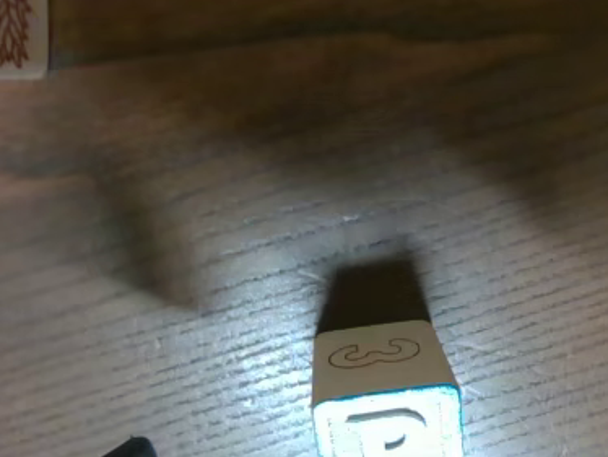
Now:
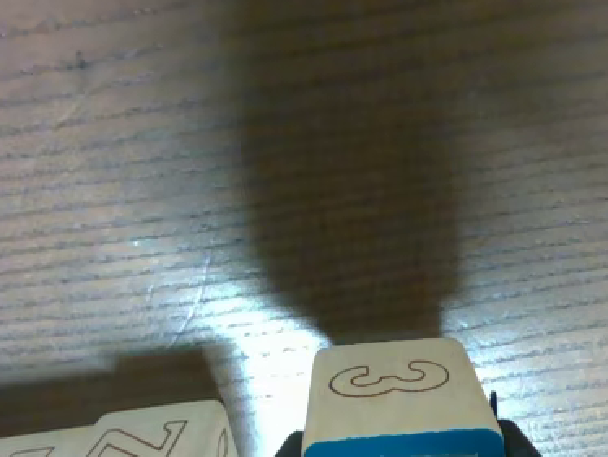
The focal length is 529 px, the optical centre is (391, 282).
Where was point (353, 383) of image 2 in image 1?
moved
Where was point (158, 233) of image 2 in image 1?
out of view
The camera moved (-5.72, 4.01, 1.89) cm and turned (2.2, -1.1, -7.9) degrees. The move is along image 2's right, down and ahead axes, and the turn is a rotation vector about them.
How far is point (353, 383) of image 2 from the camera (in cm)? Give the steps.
Same point in image 1: it moved, so can't triangulate
Estimated depth ≈ 8.7 cm
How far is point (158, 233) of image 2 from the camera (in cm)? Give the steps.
Same point in image 1: out of view, so can't triangulate
Estimated depth ≈ 11.2 cm
